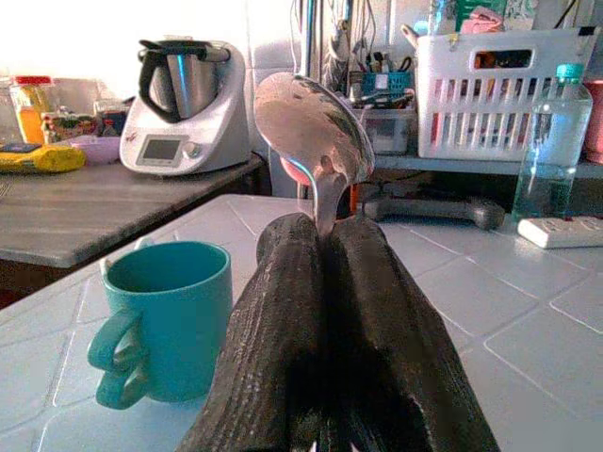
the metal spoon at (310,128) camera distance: 12.1 cm
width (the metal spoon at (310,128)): 3.0 cm
